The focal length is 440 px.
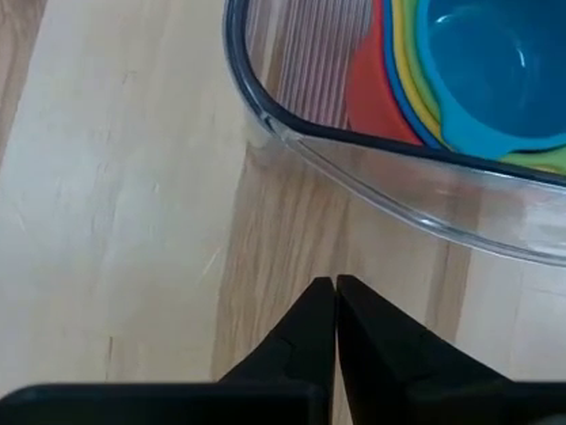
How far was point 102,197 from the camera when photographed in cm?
17.1

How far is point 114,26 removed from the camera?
0.18 metres

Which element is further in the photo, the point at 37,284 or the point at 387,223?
the point at 387,223

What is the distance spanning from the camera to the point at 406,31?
0.13 m

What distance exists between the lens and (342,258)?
0.602 ft

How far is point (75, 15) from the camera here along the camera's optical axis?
174 millimetres

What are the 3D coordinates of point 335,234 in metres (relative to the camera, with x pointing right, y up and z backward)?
(0.022, -0.009, -0.184)

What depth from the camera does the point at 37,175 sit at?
16.8cm

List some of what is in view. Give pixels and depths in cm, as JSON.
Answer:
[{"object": "light blue cup", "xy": [519, 52], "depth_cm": 15.2}]

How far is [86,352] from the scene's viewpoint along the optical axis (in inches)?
6.52

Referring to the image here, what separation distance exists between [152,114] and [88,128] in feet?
0.08

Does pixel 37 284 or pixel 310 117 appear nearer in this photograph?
pixel 37 284

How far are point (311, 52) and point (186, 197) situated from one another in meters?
0.08

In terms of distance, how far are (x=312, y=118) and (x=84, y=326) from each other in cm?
12.2

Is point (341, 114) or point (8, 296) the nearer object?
point (8, 296)

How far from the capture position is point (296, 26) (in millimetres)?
188

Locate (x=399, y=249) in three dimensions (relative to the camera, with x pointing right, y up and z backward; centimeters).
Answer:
(5.0, -1.6, -18.7)

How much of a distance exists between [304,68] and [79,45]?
9.0cm
